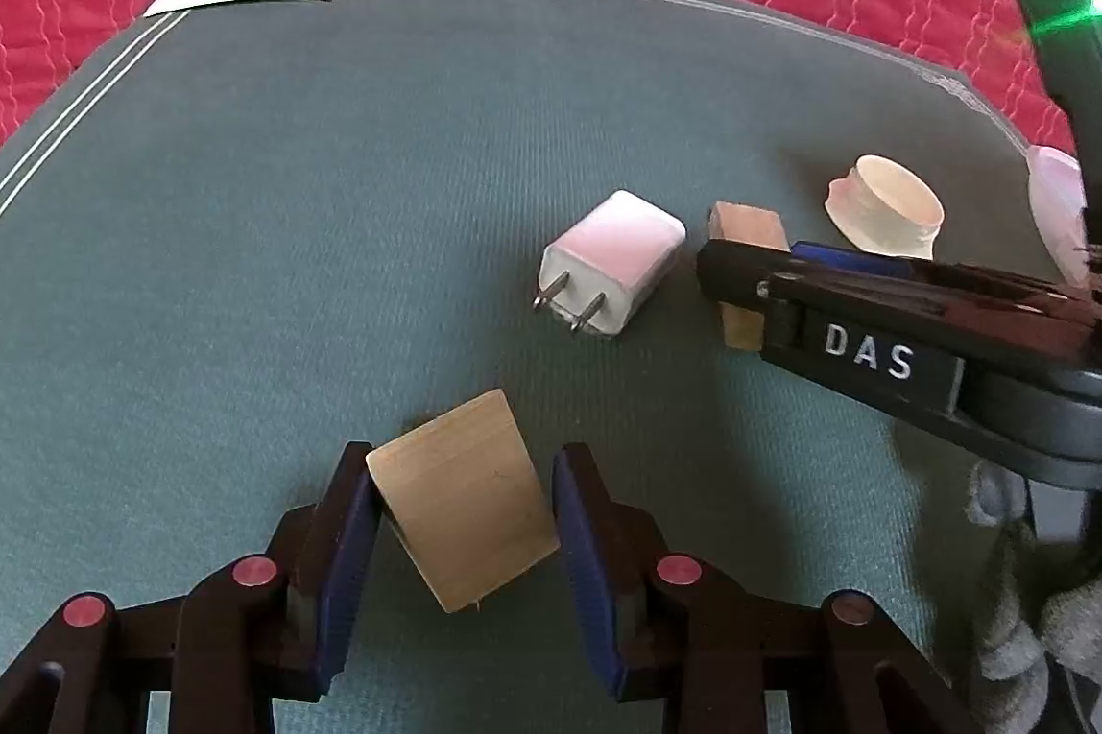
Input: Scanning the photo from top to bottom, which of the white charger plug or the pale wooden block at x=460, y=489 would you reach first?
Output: The white charger plug.
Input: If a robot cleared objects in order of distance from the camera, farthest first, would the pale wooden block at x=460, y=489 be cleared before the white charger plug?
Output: No.
